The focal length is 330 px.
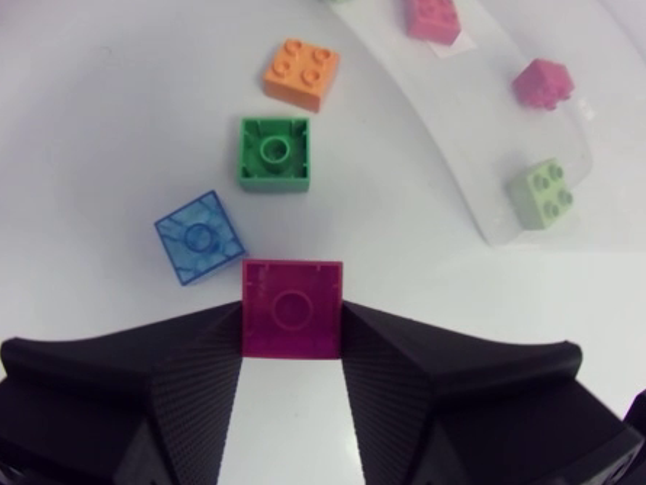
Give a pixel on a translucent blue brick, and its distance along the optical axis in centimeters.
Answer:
(201, 238), 13.4 centimeters

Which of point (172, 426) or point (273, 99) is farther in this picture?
point (273, 99)

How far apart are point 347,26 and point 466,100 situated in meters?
0.089

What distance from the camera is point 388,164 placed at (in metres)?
0.168

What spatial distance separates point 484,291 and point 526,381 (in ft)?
0.441

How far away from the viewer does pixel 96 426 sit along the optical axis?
33 mm

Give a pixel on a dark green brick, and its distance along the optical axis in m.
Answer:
[276, 151], 0.149 m

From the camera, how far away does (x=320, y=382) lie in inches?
5.92

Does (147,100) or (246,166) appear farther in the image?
(147,100)

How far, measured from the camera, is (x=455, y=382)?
0.138ft

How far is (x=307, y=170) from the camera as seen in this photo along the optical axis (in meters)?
0.141

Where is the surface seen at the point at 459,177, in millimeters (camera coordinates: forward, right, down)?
(170, 76, -35)

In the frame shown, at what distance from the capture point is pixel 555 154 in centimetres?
18.0

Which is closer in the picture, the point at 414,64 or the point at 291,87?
the point at 291,87

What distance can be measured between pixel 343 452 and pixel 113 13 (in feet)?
1.087

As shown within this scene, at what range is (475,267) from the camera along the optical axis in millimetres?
165

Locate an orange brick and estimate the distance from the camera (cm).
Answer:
(302,73), 15.1 cm

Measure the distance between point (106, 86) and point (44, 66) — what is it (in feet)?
0.280

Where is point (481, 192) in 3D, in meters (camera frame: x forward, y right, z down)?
(0.170, 0.090, -0.027)

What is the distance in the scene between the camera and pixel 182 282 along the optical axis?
129mm
